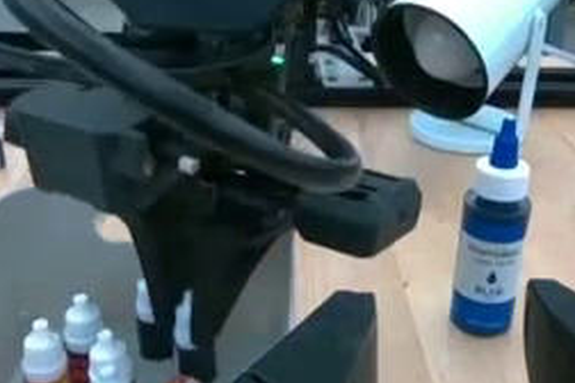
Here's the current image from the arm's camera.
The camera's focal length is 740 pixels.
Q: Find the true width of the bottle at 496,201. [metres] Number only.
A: 0.032
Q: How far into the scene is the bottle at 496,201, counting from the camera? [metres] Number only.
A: 0.351
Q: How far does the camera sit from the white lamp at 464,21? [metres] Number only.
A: 0.508
